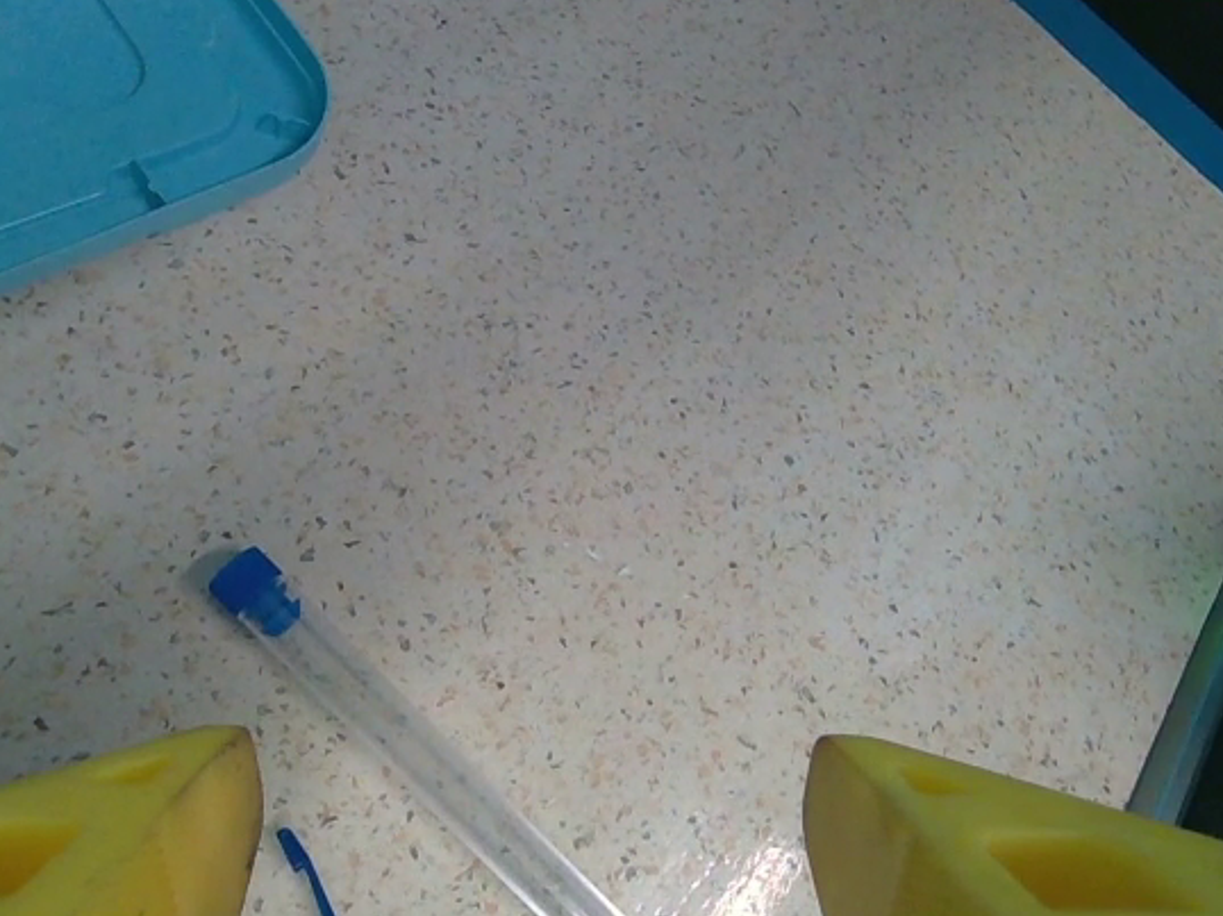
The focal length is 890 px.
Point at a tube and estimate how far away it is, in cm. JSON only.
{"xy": [428, 755], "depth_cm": 21.6}
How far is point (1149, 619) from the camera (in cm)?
31.5
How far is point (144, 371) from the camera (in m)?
0.239
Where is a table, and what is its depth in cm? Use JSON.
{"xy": [746, 323], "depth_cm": 31.3}
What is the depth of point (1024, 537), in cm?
31.2
